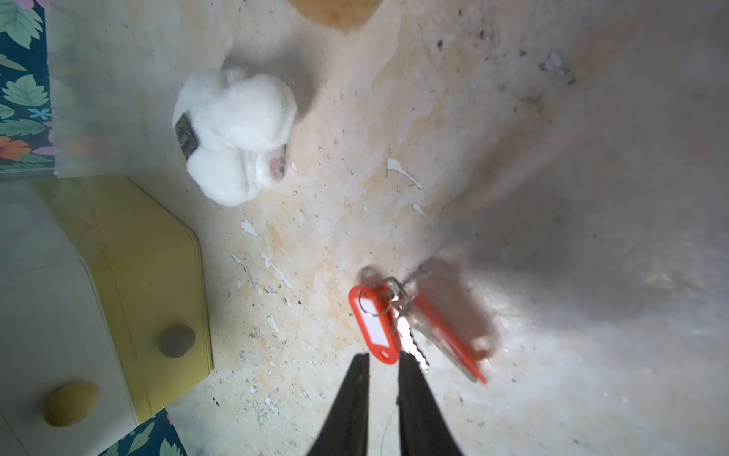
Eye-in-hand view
A person stands opposite the camera, facing it. Is 'reach left from the red-tagged key at (376, 323)' the right advice for getting the grey knob at (178, 336)?

no

Which way, right or left, should the view swing so the shot moves off the red-tagged key at (376, 323) and onto the white plush at (241, 110)?

left

If this image loads line by line from the top down, which of the white plush at (241, 110) or the grey knob at (178, 336) appears on screen first?

the white plush

Assuming the white plush at (241, 110) and the grey knob at (178, 336) were identical in real size, which would cover fewer pixels, the grey knob at (178, 336) or the white plush at (241, 110)?

the grey knob

When rendering a z-buffer whose values increase with distance from the camera, which has the larger value, the grey knob at (178, 336) or the red-tagged key at (376, 323)?

the grey knob

